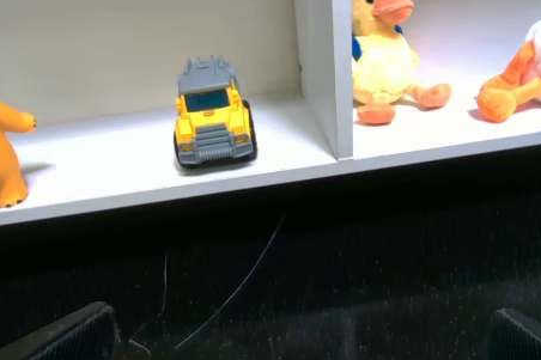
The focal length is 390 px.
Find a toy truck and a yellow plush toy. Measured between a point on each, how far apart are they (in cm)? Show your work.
Toy truck: pixel (216, 136), depth ≈ 28.9 cm
Yellow plush toy: pixel (386, 61), depth ≈ 34.9 cm
Difference in the image plane ≈ 16.4 cm
Depth difference = 34.9 - 28.9 = 6.0 cm
Straight-line distance = sqrt(difference in the image plane^2 + depth difference^2) = sqrt(16.4^2 + 6.0^2) = 17.5 cm
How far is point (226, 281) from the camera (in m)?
0.339
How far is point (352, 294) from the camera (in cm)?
31.1
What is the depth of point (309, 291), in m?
0.320
